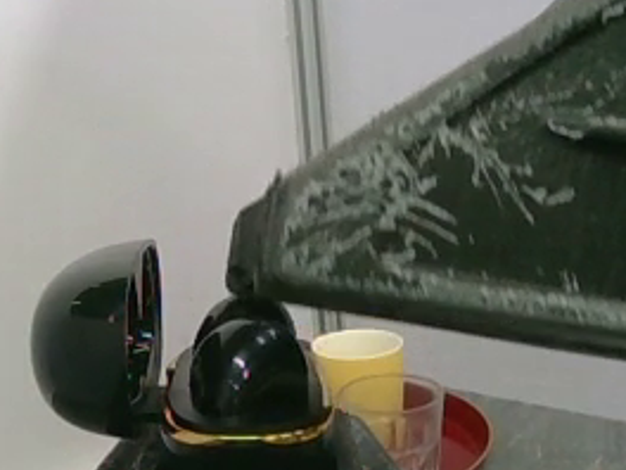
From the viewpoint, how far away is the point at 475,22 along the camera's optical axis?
93.3 cm

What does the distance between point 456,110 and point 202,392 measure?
4.7 centimetres

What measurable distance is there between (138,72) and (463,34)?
31.9 centimetres

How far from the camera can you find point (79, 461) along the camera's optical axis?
86.2 centimetres

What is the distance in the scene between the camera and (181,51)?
937 millimetres

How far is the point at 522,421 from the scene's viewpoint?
34.69 inches

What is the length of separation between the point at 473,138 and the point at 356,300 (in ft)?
0.07

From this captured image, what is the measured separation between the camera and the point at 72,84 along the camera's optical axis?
839 millimetres

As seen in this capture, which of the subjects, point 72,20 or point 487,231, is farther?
point 72,20

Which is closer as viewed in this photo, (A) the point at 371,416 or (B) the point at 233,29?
(A) the point at 371,416

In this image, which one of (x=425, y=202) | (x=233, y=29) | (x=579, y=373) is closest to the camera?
(x=425, y=202)

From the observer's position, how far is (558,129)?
0.11m

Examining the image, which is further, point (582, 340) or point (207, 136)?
point (207, 136)

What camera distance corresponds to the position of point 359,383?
76.4cm

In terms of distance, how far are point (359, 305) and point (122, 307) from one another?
2.9 cm

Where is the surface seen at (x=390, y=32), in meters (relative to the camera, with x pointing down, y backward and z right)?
(-0.209, -0.998, 0.079)

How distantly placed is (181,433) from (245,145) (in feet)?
2.99

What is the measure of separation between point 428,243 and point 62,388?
0.155ft

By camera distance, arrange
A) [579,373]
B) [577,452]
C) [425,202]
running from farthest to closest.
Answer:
[579,373] > [577,452] > [425,202]

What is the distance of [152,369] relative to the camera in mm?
122

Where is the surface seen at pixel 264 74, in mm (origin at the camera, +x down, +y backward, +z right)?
(-172, -1032, -54)

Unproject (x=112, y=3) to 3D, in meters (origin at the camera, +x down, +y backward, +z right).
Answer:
(-0.212, -0.871, -0.186)

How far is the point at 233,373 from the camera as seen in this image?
0.12 metres
